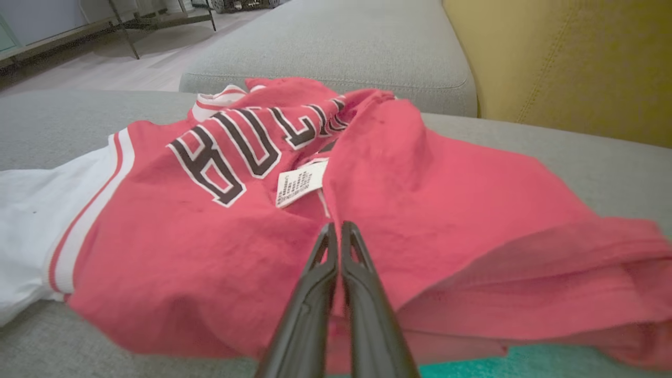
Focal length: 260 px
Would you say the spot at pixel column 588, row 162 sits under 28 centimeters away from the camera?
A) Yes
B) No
A) Yes
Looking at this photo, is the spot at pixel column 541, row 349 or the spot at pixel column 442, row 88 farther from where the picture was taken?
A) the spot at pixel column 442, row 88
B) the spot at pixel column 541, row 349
A) the spot at pixel column 442, row 88
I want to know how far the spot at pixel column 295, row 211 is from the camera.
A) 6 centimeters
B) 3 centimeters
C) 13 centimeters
C) 13 centimeters
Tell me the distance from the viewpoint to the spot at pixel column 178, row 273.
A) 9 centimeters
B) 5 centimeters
A) 9 centimeters
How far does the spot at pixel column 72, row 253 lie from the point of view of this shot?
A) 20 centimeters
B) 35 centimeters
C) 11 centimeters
C) 11 centimeters
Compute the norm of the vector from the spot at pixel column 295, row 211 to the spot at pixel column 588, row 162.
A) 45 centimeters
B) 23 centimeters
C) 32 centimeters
B) 23 centimeters
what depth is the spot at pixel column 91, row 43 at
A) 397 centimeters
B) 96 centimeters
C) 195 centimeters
C) 195 centimeters
